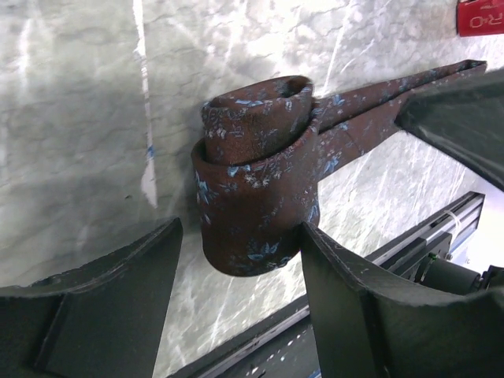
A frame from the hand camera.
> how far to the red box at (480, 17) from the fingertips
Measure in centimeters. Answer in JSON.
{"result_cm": 33.2}
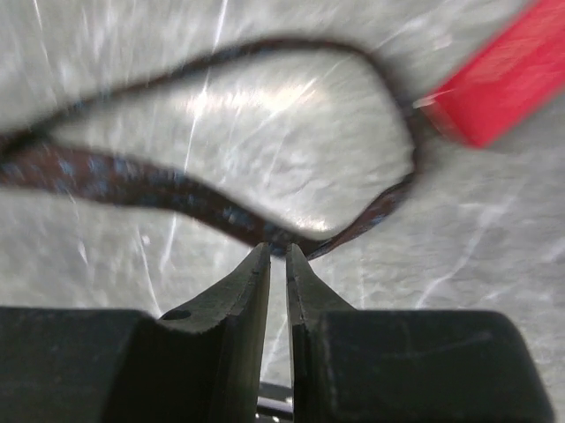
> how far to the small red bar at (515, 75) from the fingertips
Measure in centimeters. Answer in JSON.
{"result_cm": 14.4}
